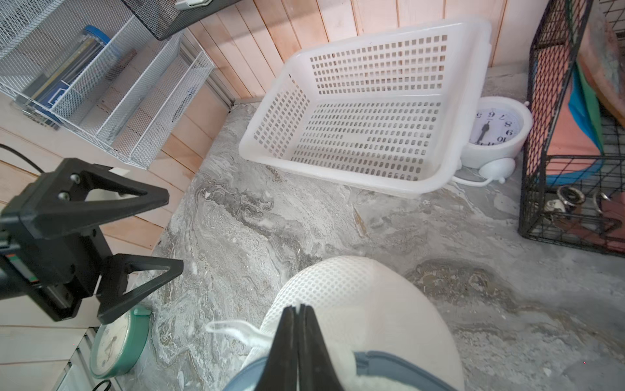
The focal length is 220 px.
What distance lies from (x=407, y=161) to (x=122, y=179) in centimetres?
37.4

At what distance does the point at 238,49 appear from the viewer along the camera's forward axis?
1.990ft

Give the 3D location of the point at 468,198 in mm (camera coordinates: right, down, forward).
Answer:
(234, 8, 302)

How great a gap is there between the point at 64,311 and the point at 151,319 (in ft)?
1.184

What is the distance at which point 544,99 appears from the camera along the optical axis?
0.290 metres

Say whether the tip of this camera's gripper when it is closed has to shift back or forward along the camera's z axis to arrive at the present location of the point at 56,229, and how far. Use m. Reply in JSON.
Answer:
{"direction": "forward", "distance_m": 0.046}

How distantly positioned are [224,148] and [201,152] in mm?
140

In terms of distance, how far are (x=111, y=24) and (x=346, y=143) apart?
1.895 ft

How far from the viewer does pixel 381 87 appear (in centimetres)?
43.3

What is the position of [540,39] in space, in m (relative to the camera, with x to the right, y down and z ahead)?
(0.366, -0.216, 0.331)

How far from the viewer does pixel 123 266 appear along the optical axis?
0.724 feet

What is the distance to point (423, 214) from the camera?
12.62 inches

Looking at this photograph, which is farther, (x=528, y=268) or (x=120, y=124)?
(x=120, y=124)

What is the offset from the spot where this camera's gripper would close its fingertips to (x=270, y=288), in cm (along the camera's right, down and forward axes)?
(-5.1, 10.5, 28.5)

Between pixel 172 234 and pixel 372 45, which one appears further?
pixel 172 234

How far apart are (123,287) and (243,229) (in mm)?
261

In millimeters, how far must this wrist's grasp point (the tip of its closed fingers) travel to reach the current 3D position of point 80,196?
174

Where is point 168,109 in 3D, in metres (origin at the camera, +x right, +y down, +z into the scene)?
(-0.341, -0.202, 0.566)

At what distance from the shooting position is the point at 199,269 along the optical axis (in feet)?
1.568

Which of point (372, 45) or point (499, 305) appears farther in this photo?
point (372, 45)

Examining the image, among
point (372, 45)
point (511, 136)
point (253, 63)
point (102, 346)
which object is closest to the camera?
point (511, 136)

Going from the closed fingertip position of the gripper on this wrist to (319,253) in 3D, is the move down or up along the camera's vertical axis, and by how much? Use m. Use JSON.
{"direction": "down", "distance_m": 0.045}

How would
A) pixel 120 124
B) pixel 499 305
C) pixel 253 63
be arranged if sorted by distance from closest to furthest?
pixel 499 305 < pixel 120 124 < pixel 253 63

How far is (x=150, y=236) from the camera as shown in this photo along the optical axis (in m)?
0.646

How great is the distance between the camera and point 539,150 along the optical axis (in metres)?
0.259

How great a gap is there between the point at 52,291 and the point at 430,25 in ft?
1.736

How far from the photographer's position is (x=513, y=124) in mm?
289
